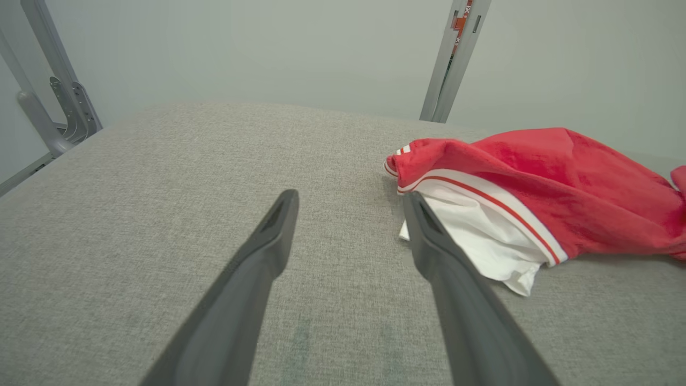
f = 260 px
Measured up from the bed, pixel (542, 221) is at 3 cm.
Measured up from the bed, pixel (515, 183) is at 5 cm.
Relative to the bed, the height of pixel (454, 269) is 10 cm.
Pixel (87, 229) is 0 cm above the bed.
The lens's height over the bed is 17 cm.
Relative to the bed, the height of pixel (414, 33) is 4 cm.
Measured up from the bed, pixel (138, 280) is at 0 cm.
